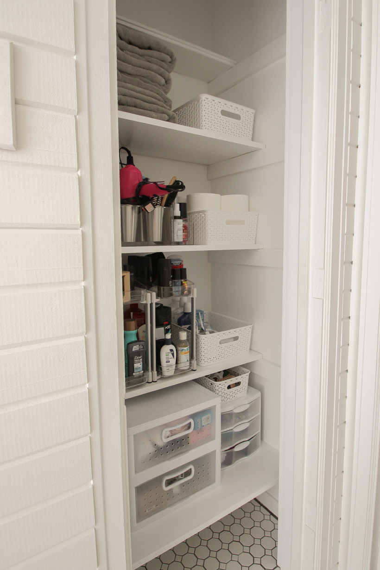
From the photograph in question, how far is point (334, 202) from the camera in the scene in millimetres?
795

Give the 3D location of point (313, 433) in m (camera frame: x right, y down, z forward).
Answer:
(0.34, 0.41, 0.88)

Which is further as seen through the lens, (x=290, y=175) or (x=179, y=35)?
(x=179, y=35)

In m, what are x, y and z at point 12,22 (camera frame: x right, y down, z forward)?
(-0.25, -0.36, 0.44)

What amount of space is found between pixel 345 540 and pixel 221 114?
1409 millimetres

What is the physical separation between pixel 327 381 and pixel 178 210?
2.19ft

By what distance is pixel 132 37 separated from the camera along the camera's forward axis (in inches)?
35.6

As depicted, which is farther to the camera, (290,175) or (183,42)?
(183,42)

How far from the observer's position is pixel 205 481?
1100 mm

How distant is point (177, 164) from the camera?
4.38 ft

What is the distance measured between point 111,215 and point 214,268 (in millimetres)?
968

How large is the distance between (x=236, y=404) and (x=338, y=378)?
0.43 meters

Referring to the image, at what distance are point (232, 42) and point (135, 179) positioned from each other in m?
0.83

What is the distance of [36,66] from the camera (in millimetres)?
463

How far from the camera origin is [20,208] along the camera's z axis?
469 mm

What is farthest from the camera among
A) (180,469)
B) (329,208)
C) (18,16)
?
(180,469)

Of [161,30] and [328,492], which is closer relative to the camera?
[328,492]

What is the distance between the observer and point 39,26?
1.51 ft

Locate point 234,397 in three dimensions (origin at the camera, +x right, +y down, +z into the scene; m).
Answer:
(0.17, 0.43, 1.22)

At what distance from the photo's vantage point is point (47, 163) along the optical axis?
1.58ft

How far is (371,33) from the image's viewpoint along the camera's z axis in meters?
0.81

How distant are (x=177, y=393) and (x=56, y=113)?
903 mm

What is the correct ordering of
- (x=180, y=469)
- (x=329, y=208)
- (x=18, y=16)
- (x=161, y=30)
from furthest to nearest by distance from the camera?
(x=161, y=30), (x=180, y=469), (x=329, y=208), (x=18, y=16)
